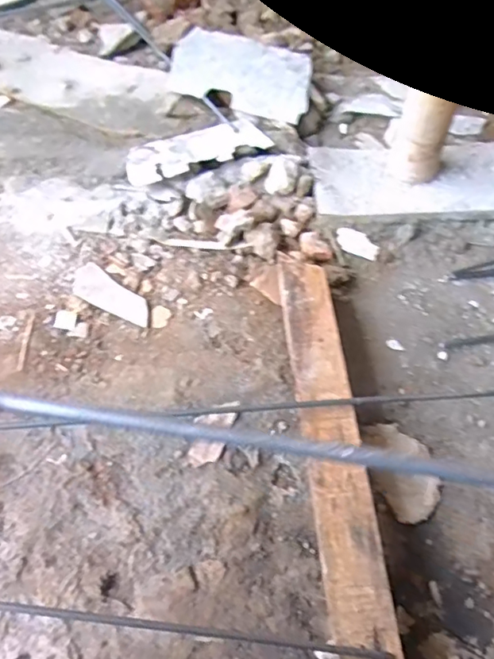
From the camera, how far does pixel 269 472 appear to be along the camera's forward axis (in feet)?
1.934

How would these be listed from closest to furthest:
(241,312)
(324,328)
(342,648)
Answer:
(342,648)
(324,328)
(241,312)

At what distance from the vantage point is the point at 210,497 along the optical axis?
0.563 meters

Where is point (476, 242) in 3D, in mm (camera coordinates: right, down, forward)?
(334, -126, 761)

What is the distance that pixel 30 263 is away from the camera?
0.714 m

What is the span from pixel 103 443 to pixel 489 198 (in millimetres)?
640

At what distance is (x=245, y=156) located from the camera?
0.805 metres

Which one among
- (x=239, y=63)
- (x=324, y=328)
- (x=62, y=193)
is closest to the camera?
(x=324, y=328)

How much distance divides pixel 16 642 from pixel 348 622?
0.327 metres

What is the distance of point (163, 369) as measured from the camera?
0.629 meters

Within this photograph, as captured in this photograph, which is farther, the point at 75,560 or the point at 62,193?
the point at 62,193

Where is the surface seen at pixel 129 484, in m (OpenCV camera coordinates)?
(-0.128, 0.168, 0.568)

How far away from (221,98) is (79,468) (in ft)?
2.065

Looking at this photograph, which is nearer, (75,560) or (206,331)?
(75,560)

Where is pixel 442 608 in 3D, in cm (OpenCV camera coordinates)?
(19.6, 27.9, 52.3)

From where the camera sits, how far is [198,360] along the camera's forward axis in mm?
641

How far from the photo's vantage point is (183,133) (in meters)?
0.844

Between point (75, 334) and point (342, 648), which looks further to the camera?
point (75, 334)

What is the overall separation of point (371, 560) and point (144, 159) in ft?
2.008

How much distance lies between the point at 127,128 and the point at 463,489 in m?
0.721

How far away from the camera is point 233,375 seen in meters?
0.638

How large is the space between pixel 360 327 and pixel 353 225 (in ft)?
0.549

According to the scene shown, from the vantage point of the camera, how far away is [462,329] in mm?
691
